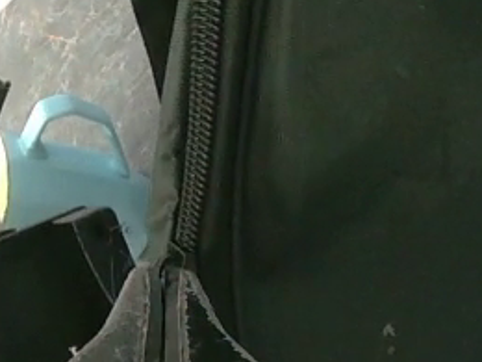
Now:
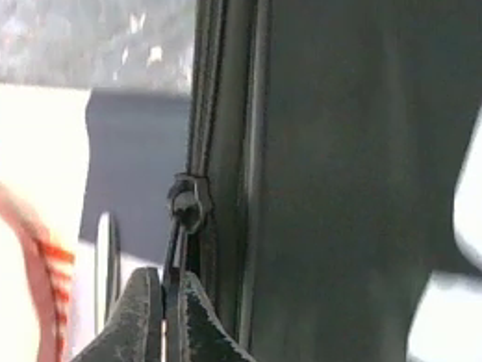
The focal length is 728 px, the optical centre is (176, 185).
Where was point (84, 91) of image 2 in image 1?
out of view
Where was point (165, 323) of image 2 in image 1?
on the gripper
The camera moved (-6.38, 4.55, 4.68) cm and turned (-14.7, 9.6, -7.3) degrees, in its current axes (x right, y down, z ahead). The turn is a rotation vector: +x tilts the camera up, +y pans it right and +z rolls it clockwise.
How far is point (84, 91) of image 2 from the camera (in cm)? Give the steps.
In image 1: out of view, so can't triangulate
Depth by eye ≈ 41.6 cm
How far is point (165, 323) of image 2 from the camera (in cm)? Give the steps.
In image 1: it moves with the camera, so can't triangulate
Depth by eye ≈ 11.4 cm
